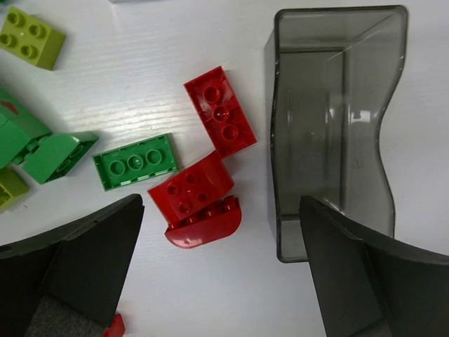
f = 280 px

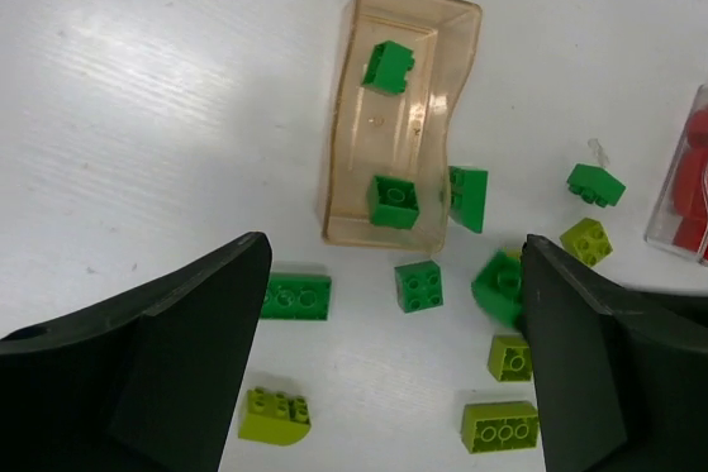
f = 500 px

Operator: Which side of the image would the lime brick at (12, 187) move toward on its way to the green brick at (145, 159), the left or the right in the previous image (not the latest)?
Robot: right
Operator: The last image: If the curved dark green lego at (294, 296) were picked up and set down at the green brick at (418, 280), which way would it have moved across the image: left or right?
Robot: right
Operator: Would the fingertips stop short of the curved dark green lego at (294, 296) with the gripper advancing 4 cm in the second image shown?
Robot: yes
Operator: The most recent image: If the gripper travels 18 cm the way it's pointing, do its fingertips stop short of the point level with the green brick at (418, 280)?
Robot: no
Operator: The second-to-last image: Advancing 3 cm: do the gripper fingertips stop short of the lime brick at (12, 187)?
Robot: yes
